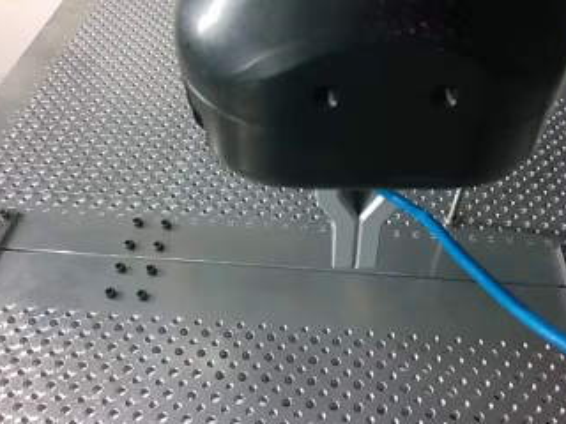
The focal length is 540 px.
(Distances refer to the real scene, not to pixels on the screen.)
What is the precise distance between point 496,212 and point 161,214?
368 mm

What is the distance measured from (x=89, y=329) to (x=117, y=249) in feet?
0.30

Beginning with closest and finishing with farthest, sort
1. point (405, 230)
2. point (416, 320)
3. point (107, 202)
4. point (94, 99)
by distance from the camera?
point (416, 320)
point (405, 230)
point (107, 202)
point (94, 99)

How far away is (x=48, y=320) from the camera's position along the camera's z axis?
1.668ft

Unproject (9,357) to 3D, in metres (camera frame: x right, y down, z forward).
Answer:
(-0.239, 0.128, 0.484)

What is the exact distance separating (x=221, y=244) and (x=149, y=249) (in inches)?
2.90

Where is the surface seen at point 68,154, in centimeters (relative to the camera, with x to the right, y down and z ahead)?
(-25.6, -6.8, 66.3)

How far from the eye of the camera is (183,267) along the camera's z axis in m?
0.55

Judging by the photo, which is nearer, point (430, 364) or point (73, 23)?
point (430, 364)

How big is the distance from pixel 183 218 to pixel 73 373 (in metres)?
0.19

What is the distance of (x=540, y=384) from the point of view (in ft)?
1.47

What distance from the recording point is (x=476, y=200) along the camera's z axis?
1.961 feet

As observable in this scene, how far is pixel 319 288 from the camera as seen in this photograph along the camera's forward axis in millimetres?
523

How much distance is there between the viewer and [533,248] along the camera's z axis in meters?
0.55

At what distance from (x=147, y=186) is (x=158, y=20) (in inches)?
14.63

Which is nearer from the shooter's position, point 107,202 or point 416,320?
point 416,320

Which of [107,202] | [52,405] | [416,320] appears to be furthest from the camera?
[107,202]

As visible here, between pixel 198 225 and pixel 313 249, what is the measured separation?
0.13 meters

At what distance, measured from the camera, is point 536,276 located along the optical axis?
0.53 metres

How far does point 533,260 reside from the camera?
1.771 ft

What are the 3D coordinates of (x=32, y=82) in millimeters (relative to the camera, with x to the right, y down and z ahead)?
(-340, -177, 764)

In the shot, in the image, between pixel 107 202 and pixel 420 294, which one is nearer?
pixel 420 294

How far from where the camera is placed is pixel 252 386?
0.46 m
